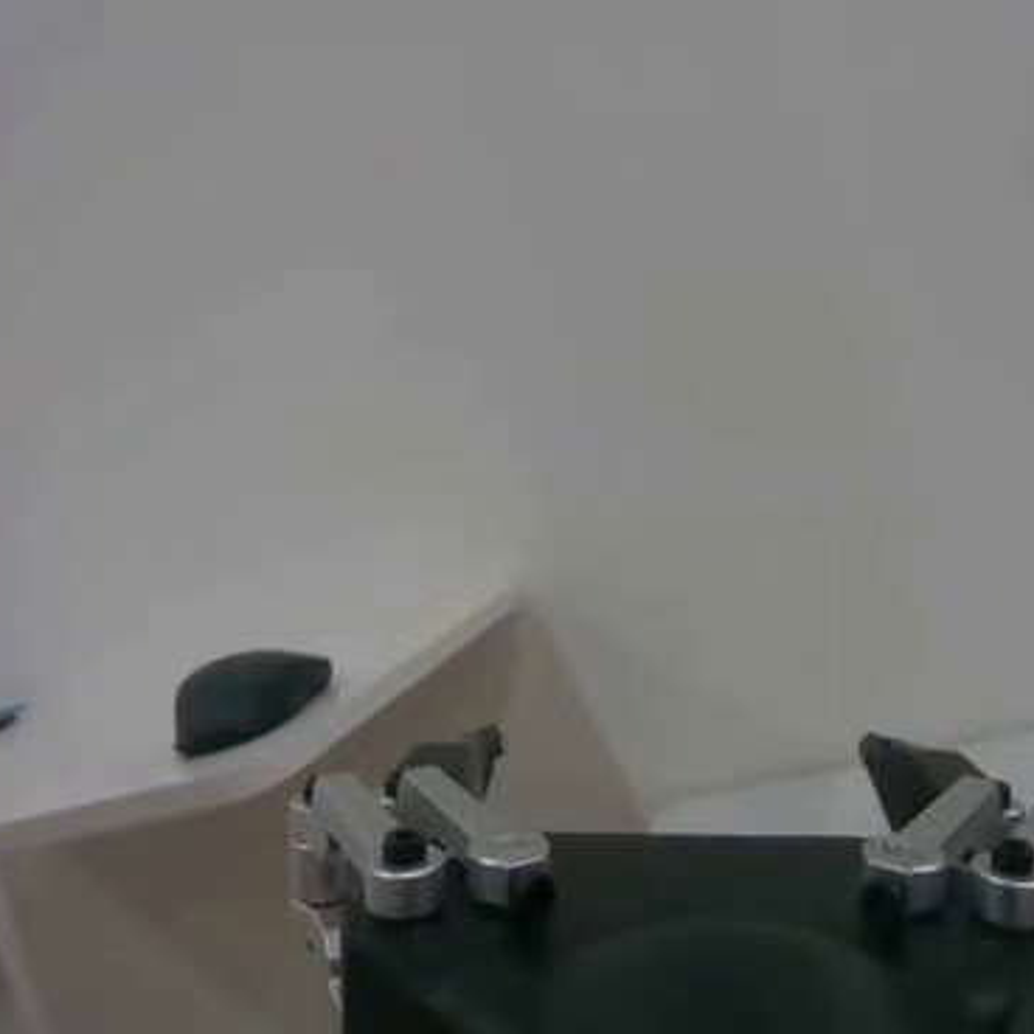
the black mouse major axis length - 86mm
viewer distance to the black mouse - 474mm
